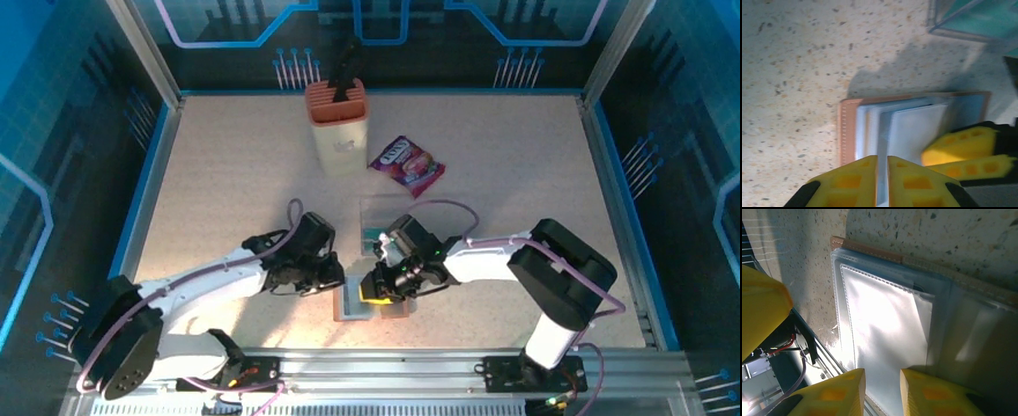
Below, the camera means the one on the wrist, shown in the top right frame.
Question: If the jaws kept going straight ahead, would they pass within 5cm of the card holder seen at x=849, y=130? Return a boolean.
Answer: true

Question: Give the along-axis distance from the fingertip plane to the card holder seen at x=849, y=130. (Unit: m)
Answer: 0.036m

